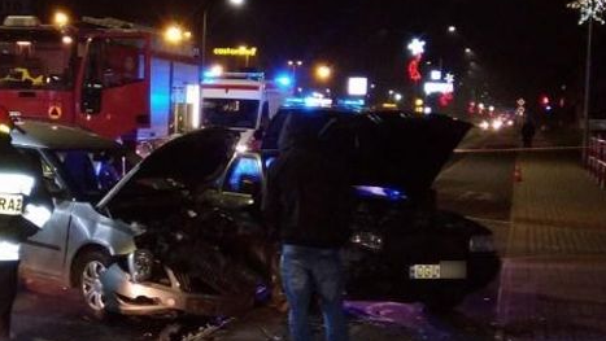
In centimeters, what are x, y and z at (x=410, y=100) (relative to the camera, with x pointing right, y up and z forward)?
(707, 469, 7742)

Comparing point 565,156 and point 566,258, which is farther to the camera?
point 565,156

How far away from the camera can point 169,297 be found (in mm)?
8584

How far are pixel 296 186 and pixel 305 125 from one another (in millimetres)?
456

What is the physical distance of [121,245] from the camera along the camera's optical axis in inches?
343

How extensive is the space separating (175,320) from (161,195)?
1.07 meters

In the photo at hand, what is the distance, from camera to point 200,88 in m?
24.8

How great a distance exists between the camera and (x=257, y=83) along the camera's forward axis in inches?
1085

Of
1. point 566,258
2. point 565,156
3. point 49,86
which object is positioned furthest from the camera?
point 565,156

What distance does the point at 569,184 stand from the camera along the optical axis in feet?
92.2

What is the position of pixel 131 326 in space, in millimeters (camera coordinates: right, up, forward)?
(-1374, -1256, 8997)

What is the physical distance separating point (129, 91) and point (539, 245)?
730cm

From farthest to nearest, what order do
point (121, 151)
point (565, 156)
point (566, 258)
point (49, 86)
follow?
point (565, 156) > point (49, 86) > point (566, 258) > point (121, 151)

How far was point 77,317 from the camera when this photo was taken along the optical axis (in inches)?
362

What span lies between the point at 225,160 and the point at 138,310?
184cm

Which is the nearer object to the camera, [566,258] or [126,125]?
[566,258]

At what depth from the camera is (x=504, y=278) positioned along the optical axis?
483 inches

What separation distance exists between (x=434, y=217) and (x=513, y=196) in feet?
48.8

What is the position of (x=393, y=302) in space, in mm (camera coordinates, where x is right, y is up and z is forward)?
(784, -1168, 10184)

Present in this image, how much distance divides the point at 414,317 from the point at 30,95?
9483 millimetres

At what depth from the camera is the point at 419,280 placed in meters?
9.54

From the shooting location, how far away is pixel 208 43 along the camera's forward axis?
5924cm

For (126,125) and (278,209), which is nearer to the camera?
(278,209)
